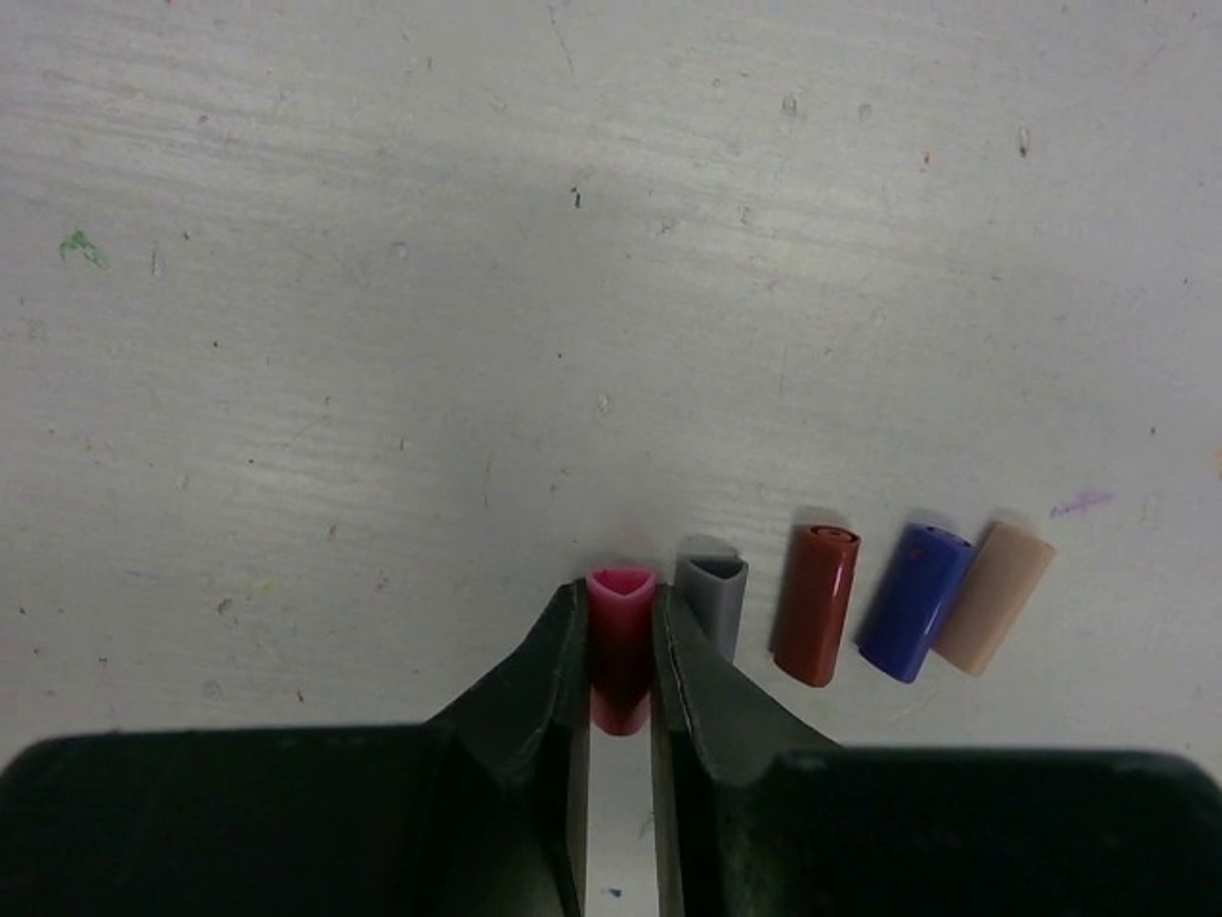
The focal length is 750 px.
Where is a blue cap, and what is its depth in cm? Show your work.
Position in the image: (930, 558)
Endpoints: (882, 671), (943, 531)
Apparent span = √((943 − 882)² + (671 − 531)²) = 153 px
True span ≈ 3.1 cm
Distance from the camera = focal length × true span ÷ apparent span = 750 × 3.1 ÷ 153 = 15.2 cm
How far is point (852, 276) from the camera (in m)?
0.140
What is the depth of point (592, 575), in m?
0.142
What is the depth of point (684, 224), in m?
0.135
